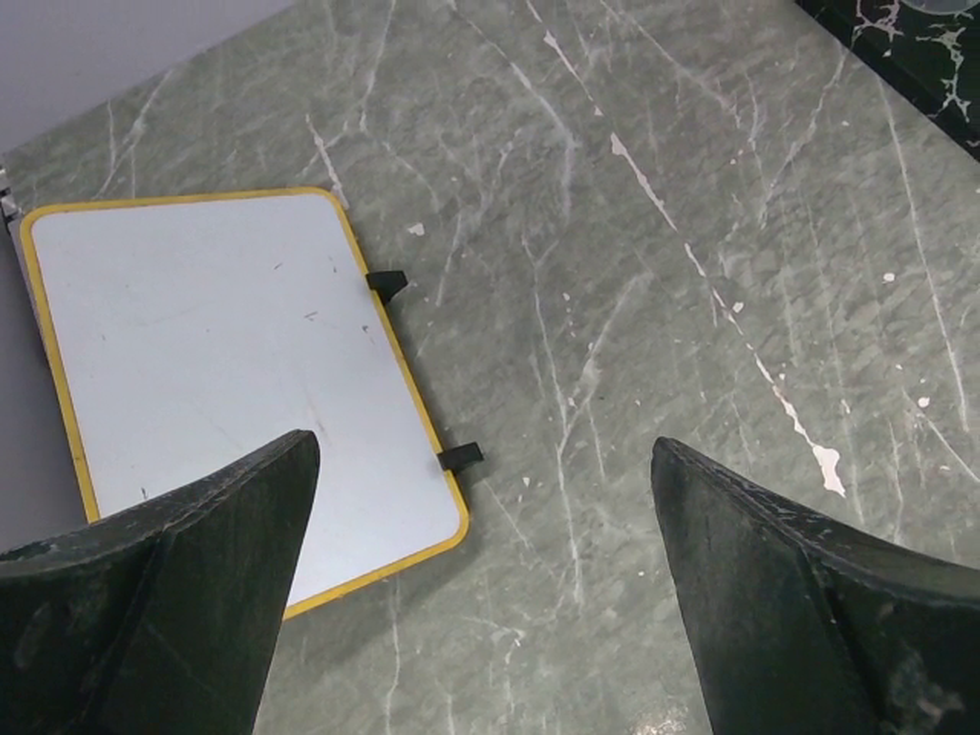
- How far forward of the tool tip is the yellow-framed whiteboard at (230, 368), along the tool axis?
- Roughly 169mm ahead of the tips.
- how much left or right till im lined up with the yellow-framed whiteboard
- Maybe 171mm left.
